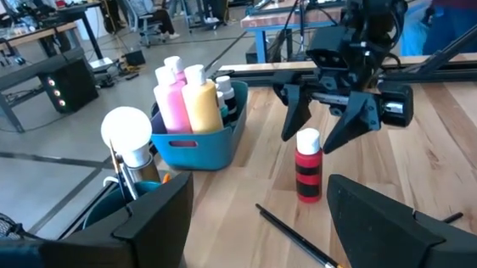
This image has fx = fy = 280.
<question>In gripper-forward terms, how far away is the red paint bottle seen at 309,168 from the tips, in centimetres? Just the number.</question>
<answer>21</answer>
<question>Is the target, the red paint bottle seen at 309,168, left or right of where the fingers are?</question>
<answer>right</answer>
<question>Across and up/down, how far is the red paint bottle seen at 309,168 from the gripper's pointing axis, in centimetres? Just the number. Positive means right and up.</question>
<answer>(8, -9)</answer>
